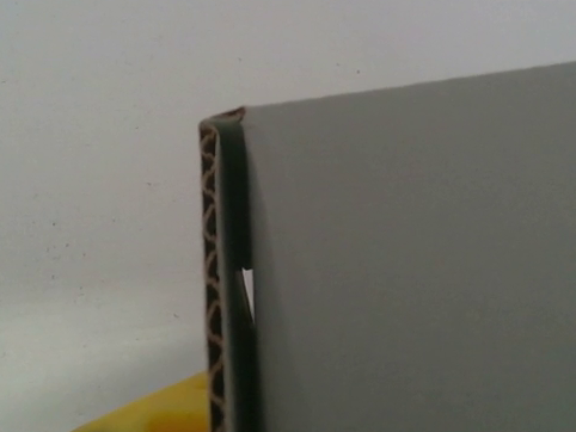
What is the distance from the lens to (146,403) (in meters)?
0.07

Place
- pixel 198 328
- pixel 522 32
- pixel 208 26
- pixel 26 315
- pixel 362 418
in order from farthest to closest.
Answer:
pixel 522 32 → pixel 208 26 → pixel 198 328 → pixel 26 315 → pixel 362 418

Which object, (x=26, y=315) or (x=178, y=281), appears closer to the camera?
(x=26, y=315)

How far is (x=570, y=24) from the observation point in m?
0.33

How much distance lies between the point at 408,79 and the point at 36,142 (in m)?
0.19

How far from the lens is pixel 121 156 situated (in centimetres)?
18.7

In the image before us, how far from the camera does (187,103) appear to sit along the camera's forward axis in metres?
0.20

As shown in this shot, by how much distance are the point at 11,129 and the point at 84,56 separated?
4.4cm

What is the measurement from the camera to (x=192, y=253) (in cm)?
19.0

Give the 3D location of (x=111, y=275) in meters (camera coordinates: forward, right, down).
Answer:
(0.175, -0.068, 0.023)

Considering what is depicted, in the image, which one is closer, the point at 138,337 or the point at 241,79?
the point at 138,337

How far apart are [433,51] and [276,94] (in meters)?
0.11

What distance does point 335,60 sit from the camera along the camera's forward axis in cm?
24.2

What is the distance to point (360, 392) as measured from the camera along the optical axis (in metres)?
0.06

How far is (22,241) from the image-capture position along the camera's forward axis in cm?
16.5

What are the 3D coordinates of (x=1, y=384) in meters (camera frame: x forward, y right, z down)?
(0.153, -0.098, 0.058)

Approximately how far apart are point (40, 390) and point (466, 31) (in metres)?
0.29
